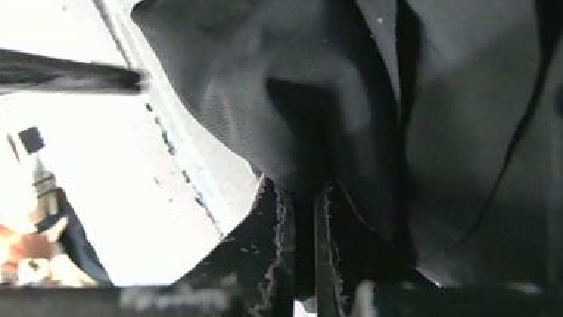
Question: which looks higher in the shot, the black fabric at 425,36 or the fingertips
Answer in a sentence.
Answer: The black fabric at 425,36 is higher in the shot.

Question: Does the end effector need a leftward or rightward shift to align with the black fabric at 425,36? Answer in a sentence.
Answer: The side of the gripper that the black fabric at 425,36 is on is the right.

